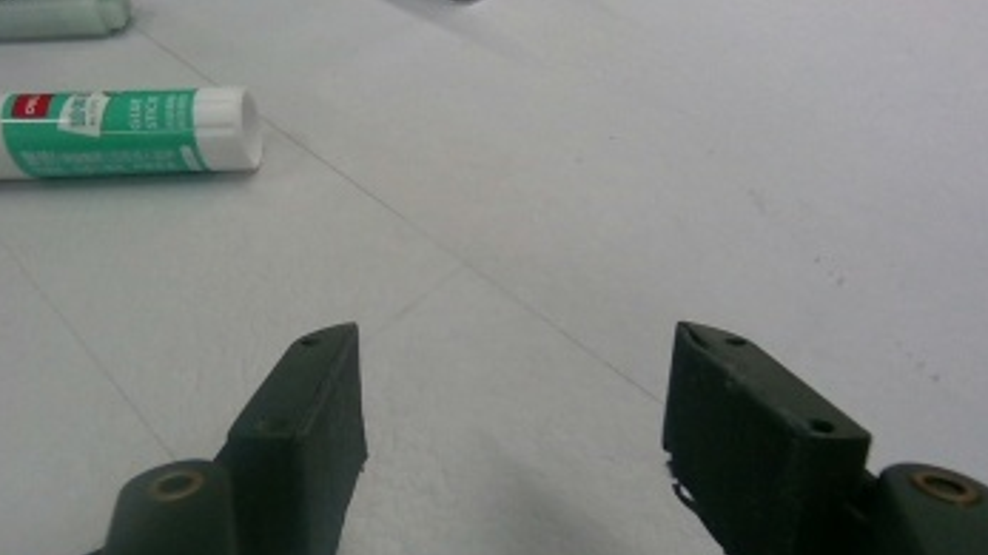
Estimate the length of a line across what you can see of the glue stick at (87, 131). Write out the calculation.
Real span ≈ 2.4 cm
Edge pixels: (87, 92), (89, 174)
Apparent span = sqrt((89 - 87)^2 + (174 - 92)^2) = 82 px
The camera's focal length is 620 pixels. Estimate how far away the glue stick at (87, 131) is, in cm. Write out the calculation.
Depth = focal length * real span / apparent span = 620 * 2.4 / 82 = 18.1 cm
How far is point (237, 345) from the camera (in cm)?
16.2
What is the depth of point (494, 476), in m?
0.142
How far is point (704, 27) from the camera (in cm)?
26.0
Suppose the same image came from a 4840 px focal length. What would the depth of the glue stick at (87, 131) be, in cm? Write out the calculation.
Depth = focal length * real span / apparent span = 4840 * 2.4 / 82 = 141.7 cm
